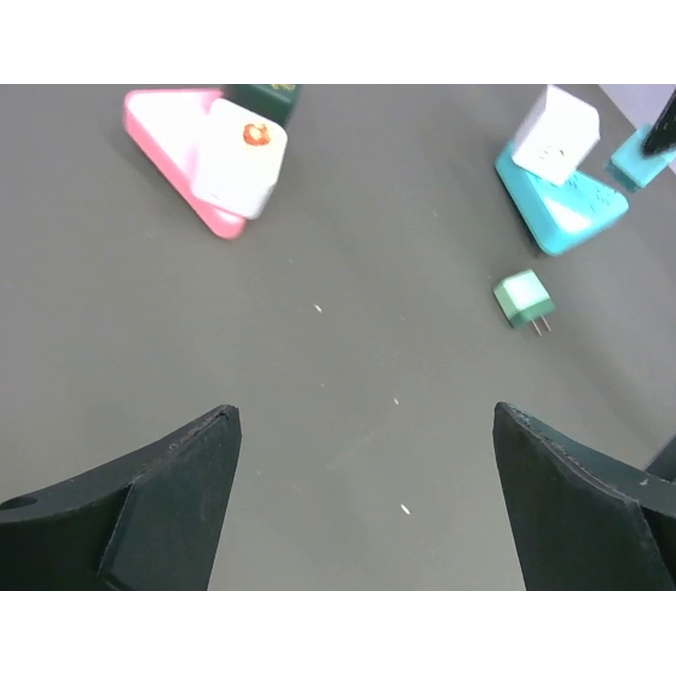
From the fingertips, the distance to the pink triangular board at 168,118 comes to 359 mm.
